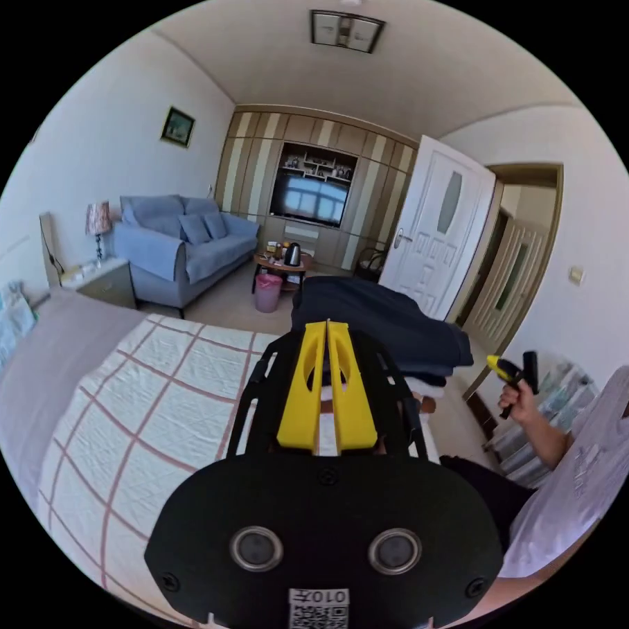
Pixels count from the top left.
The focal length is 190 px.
(1) Range to the surface at (421, 228)?
Solution: I'd estimate 1.6 metres.
(2) From where this photo was taken, how far away is the surface at (366, 195)?
Solution: 3.0 metres.
(3) Estimate the real-world distance between the surface at (285, 215) and the surface at (251, 289).
Solution: 1.7 metres or so.
(4) What is the depth value of the surface at (285, 215)?
Solution: Around 3.1 metres.
(5) Estimate the distance from the camera to the surface at (271, 215).
Solution: The surface at (271, 215) sits about 3.1 metres away.
(6) What's the distance from my viewpoint to the surface at (251, 289)?
Solution: That's 2.2 metres.
